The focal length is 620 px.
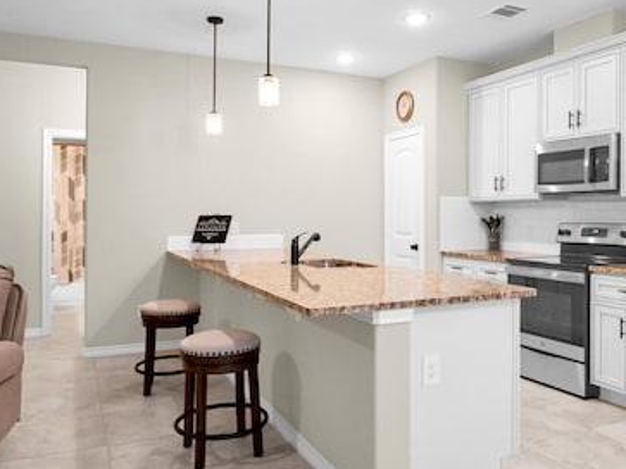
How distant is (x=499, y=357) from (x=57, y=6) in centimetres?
378

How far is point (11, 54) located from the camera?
520cm

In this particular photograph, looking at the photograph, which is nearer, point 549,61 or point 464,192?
point 549,61

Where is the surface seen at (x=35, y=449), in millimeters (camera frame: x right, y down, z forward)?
(-1386, 1084, 3290)

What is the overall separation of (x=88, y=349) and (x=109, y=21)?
2.63 meters

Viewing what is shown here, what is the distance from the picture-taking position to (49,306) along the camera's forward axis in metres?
6.49

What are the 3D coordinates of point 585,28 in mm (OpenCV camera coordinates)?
(1957, -1480, 4332)

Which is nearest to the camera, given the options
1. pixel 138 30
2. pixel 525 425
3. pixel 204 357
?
pixel 204 357

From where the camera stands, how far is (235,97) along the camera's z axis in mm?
5782

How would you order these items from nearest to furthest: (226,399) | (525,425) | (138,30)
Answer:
(525,425) < (226,399) < (138,30)

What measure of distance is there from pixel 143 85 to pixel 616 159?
12.6 feet

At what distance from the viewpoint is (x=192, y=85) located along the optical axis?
18.5ft

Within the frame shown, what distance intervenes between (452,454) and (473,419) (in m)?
0.17

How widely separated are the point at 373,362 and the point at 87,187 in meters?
3.80

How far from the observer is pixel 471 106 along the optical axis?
551cm

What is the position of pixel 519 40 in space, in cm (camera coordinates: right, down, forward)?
(167, -157, 493)

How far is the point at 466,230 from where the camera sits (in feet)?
18.2

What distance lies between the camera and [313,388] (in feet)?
9.67

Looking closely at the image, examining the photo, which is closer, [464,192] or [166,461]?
[166,461]

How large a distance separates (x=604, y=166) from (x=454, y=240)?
66.9 inches

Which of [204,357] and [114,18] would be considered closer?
[204,357]

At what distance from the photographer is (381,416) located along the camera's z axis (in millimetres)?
2330

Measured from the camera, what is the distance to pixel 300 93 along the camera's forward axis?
237 inches
